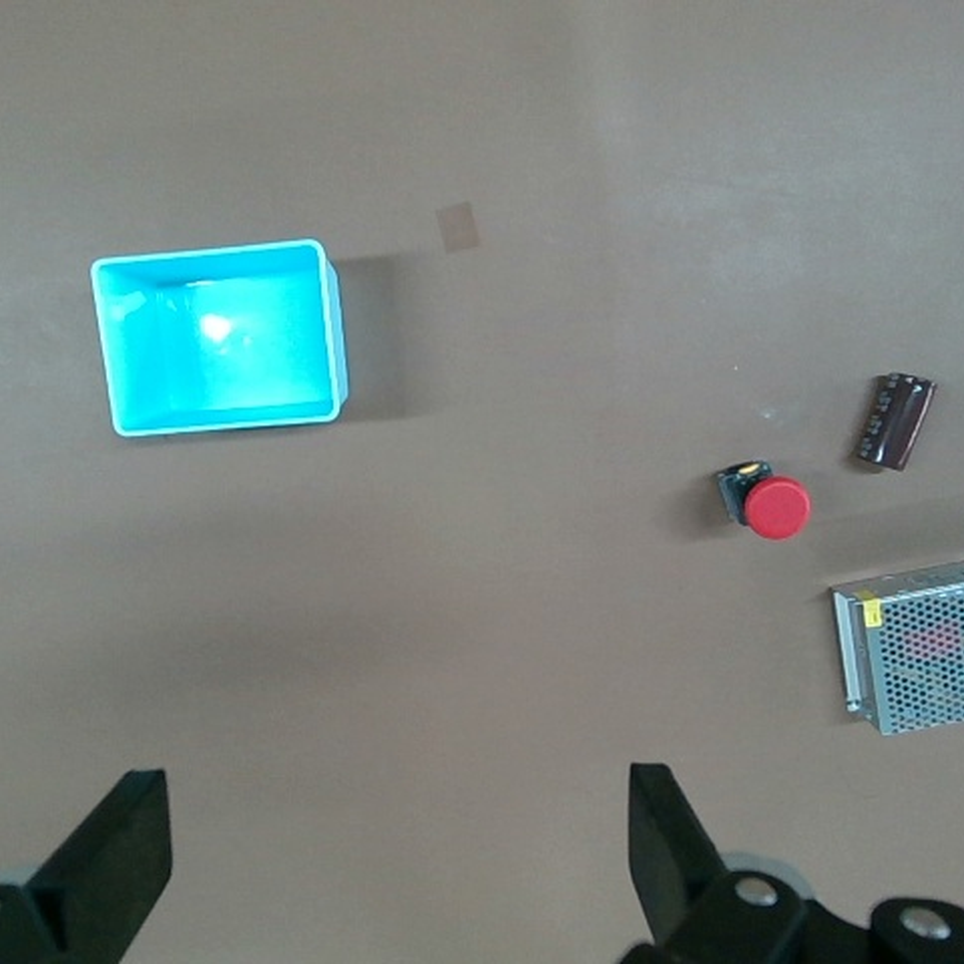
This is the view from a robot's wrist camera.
**Project the fingertip-to-red button located at 778,503 vector onto the approach axis: how long is it?**
Around 30.8 cm forward.

**Operator check: the red button located at 778,503 left or right of TCP?**
right

